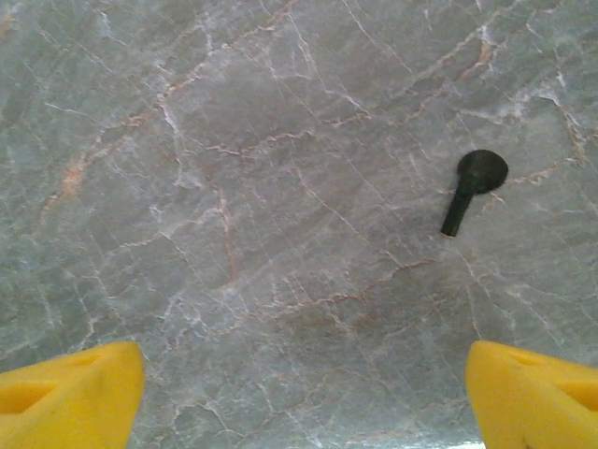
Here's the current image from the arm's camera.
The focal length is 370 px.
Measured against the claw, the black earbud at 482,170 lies right.
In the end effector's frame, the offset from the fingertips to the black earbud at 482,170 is 6.2 cm right, 3.3 cm up and 5.2 cm forward.
